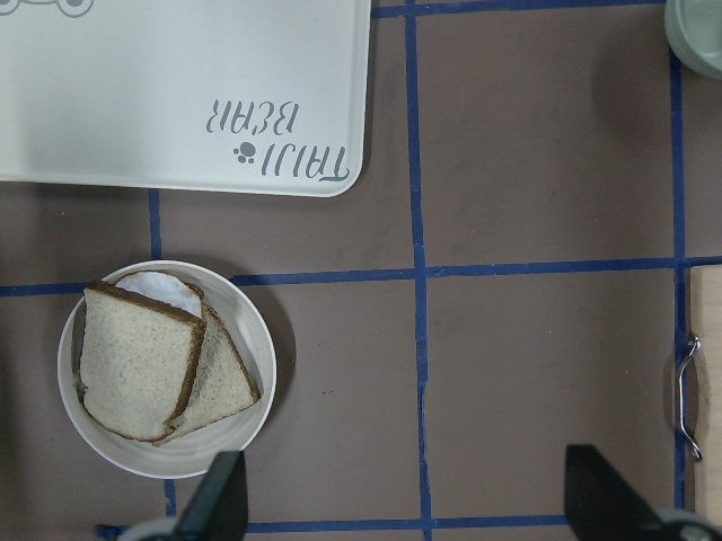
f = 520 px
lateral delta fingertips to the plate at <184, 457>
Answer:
Left by 17.9 cm.
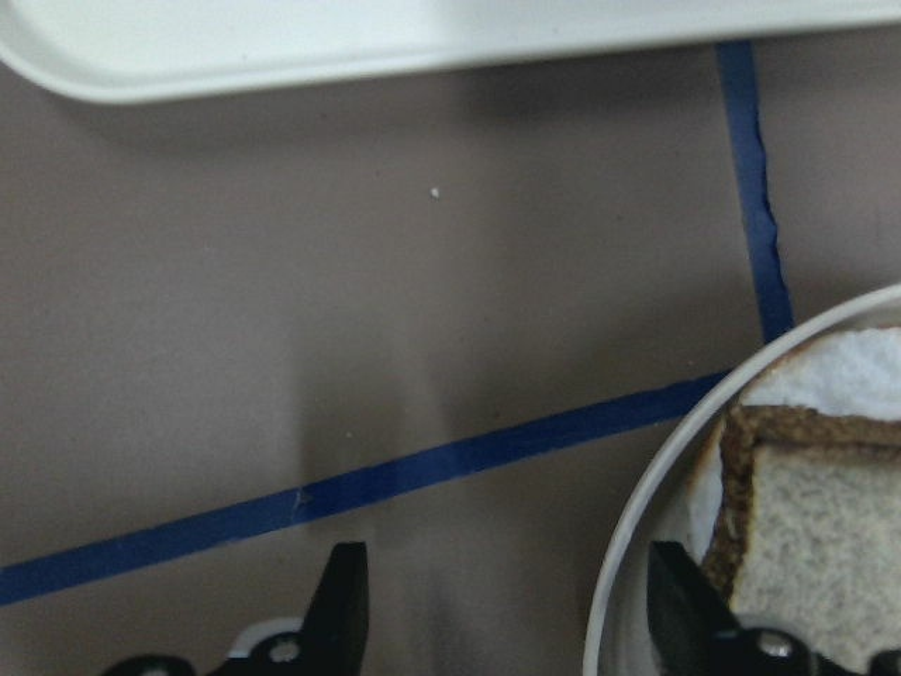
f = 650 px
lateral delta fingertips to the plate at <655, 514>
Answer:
Right by 4.0 cm.
